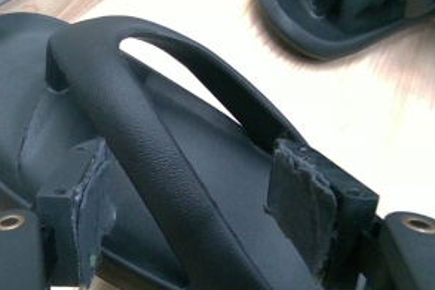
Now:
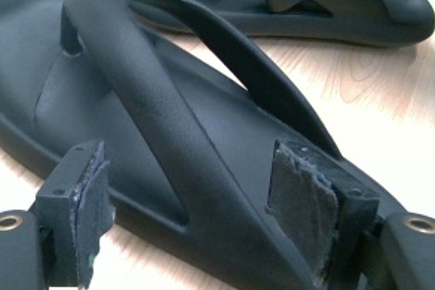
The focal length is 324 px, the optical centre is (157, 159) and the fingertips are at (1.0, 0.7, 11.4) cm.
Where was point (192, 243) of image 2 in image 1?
out of view
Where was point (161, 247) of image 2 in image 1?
out of view
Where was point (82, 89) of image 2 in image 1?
[69, 130]
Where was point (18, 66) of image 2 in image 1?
out of view
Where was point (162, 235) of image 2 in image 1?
out of view
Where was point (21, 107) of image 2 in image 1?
[3, 154]
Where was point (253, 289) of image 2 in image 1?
out of view
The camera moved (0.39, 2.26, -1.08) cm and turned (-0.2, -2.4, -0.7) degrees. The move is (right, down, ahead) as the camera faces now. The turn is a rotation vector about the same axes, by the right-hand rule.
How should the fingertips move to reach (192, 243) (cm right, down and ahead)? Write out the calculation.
Same point in image 1: out of view, so can't triangulate
Estimated depth ≈ 14.1 cm
Right of the camera = (x - centre x) × depth / focal length = (192 - 157) × 14.1 / 324 = 1.5 cm
Down from the camera = (y - centre y) × depth / focal length = (243 - 159) × 14.1 / 324 = 3.7 cm
Offset = (right, down, depth) - fingertips = (1.5, 3.7, 14.1) - (1.0, 0.7, 11.4) = (0.5, 3.0, 2.7) cm
If I closed now, would that point be between the fingertips? no
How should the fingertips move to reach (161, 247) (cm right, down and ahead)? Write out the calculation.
Same point in image 1: out of view, so can't triangulate
Estimated depth ≈ 14.8 cm
Right of the camera = (x - centre x) × depth / focal length = (161 - 157) × 14.8 / 324 = 0.2 cm
Down from the camera = (y - centre y) × depth / focal length = (247 - 159) × 14.8 / 324 = 4.0 cm
Offset = (right, down, depth) - fingertips = (0.2, 4.0, 14.8) - (1.0, 0.7, 11.4) = (-0.8, 3.3, 3.4) cm
If I closed now, would that point be between the fingertips? no
